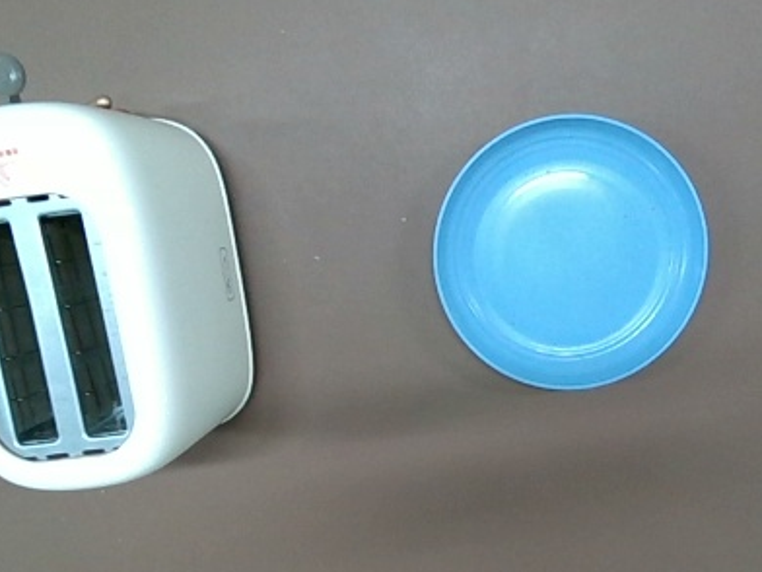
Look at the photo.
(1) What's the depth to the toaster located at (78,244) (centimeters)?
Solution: Close to 43.6 cm.
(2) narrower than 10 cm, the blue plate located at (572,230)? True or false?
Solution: False
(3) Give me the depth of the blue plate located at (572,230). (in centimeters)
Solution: Around 55.9 cm.
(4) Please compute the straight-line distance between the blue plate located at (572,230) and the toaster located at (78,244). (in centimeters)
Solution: 33.0 cm or so.
